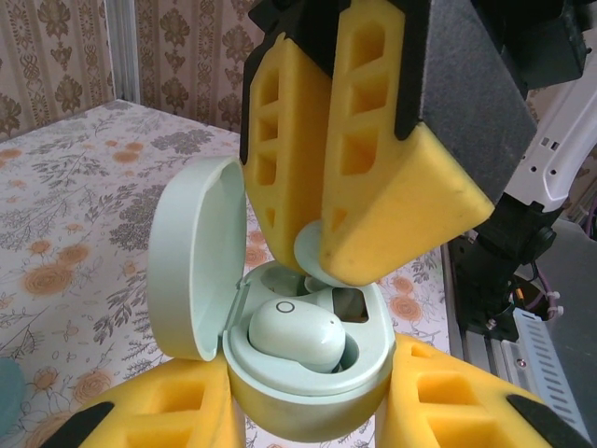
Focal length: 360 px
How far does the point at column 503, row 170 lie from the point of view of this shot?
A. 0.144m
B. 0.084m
B
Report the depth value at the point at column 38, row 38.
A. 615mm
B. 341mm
A
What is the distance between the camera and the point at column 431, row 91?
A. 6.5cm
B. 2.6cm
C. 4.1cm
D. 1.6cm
A
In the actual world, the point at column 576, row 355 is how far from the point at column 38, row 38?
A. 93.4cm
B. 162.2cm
A
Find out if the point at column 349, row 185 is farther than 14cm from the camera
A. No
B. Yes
A
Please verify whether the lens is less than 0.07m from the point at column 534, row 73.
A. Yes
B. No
B
